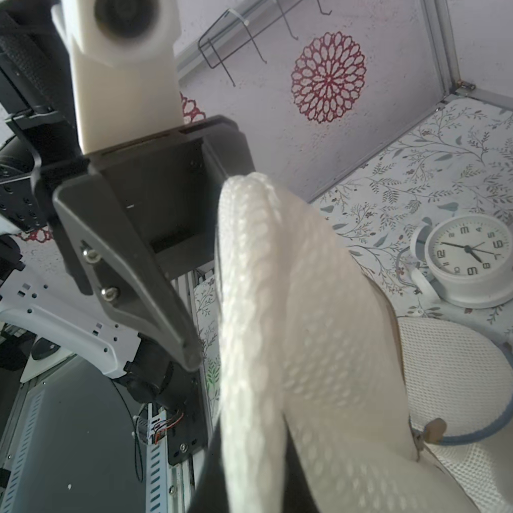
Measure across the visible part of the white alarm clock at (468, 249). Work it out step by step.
Physical size ≈ 12.0 cm
Edges: (468, 214), (470, 307)
Size in the image = √((470 - 468)² + (307 - 214)²) = 93 px
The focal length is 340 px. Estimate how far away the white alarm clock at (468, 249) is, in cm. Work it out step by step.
Depth = focal length × physical size / size in the image = 340 × 12.0 / 93 = 43.9 cm
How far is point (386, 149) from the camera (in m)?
0.742
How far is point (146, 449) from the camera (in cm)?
57.7
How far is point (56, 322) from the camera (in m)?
0.455
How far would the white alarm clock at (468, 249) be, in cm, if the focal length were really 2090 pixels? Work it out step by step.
Depth = focal length × physical size / size in the image = 2090 × 12.0 / 93 = 269.7 cm
